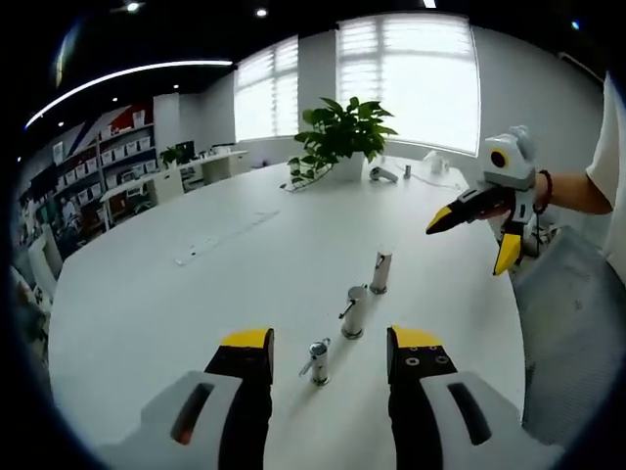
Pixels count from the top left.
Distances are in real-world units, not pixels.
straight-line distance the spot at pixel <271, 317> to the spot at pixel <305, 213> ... 33.8 centimetres
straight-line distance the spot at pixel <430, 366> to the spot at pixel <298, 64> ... 343.6 centimetres
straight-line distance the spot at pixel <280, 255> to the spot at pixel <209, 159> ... 315.6 centimetres
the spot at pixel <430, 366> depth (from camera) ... 6.5 centimetres
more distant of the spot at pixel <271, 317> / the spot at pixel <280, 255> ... the spot at pixel <280, 255>
